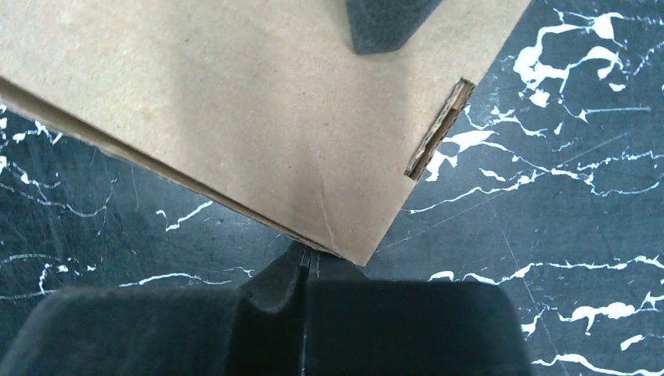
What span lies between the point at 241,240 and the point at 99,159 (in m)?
0.071

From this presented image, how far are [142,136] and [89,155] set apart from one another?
76 mm

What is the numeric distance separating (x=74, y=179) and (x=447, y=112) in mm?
158

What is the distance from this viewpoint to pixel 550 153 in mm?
143

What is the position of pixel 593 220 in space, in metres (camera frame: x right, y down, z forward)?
(0.117, 0.013, 0.150)

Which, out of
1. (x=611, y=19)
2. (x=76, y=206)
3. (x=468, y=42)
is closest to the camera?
(x=468, y=42)

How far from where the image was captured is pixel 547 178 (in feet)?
0.478

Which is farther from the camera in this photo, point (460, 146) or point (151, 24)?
point (460, 146)

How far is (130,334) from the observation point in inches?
1.20

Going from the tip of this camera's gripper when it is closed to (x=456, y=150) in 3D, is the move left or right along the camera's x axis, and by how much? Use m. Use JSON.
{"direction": "right", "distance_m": 0.060}

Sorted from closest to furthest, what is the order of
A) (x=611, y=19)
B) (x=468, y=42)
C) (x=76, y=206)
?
(x=468, y=42), (x=611, y=19), (x=76, y=206)

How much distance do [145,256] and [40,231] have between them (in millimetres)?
49

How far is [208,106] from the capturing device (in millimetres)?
91

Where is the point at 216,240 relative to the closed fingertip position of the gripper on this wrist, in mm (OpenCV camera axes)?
(-45, 5, 6)

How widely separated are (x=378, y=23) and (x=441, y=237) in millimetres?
102

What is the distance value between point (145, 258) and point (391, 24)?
14.6 centimetres

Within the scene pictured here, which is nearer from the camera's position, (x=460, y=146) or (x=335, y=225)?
(x=335, y=225)

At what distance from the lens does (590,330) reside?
0.163 metres

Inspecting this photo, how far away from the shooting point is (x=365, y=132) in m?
0.092

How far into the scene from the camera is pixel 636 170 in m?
0.144

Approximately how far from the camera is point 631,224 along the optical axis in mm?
150

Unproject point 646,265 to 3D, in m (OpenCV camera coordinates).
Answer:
(0.144, 0.034, 0.154)

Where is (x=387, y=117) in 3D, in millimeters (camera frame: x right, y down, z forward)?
(15, -20, 91)

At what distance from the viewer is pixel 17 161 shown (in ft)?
0.486

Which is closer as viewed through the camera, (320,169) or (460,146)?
(320,169)

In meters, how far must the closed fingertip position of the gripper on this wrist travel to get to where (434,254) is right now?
0.056

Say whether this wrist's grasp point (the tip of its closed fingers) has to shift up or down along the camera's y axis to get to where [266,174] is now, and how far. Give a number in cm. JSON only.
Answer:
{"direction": "up", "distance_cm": 2.2}
